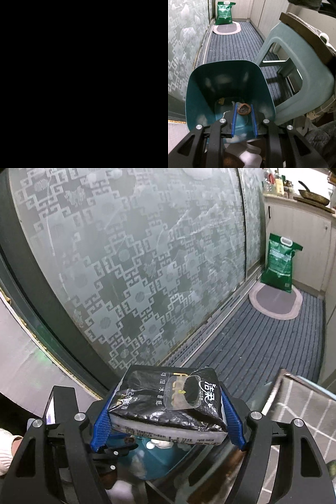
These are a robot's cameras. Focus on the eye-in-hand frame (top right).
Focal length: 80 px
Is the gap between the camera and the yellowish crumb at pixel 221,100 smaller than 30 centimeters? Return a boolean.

false

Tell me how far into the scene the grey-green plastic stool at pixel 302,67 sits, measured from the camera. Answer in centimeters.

14.6 centimeters

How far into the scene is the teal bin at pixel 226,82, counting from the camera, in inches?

12.5 inches

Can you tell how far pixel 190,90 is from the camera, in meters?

0.176 meters

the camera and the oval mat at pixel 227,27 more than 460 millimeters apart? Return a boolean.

true

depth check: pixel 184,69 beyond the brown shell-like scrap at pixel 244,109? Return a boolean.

true

